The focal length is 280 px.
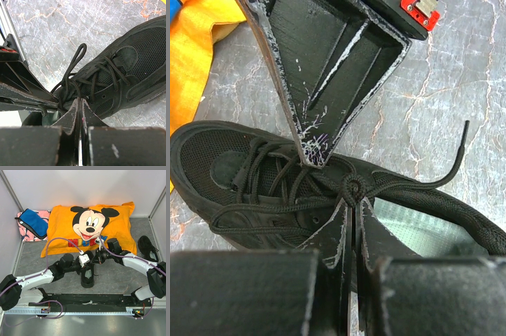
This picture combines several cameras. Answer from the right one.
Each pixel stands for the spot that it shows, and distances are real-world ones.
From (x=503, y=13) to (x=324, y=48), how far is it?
12.11 inches

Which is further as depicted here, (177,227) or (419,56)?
(419,56)

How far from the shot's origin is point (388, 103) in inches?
11.31

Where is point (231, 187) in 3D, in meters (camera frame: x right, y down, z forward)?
(-0.074, 0.014, 0.196)

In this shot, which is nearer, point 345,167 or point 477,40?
point 345,167

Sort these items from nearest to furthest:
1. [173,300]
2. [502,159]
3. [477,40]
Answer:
[173,300]
[502,159]
[477,40]

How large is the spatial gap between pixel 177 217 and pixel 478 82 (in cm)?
33.5

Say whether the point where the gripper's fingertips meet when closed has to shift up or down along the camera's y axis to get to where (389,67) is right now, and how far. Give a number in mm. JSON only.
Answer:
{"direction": "up", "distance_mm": 66}

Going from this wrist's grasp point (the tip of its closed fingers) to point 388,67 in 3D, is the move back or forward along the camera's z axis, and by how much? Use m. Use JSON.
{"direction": "back", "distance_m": 0.022}

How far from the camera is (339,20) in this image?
0.120 metres

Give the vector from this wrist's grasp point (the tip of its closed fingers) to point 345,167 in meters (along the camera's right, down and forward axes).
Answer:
(-0.005, -0.019, 0.024)

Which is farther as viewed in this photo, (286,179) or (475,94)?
(475,94)

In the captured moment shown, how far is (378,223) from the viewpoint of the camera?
0.105 meters

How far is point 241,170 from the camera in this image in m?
0.197

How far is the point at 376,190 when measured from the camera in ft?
0.549

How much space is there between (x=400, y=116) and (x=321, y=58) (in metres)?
0.173

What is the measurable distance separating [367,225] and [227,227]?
143 millimetres

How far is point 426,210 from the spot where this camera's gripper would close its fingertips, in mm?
58

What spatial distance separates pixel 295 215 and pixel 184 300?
13.9 centimetres

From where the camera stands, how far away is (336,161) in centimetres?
17.5

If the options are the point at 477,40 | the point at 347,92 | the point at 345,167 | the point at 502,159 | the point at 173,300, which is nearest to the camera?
the point at 173,300

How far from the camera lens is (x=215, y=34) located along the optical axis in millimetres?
303

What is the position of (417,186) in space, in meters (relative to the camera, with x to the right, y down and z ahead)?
(0.051, 0.012, 0.172)

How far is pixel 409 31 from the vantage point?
0.114 meters

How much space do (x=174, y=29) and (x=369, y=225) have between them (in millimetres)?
305

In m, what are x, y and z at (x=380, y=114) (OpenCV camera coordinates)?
(0.045, -0.055, 0.284)

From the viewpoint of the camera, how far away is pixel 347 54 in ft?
0.402
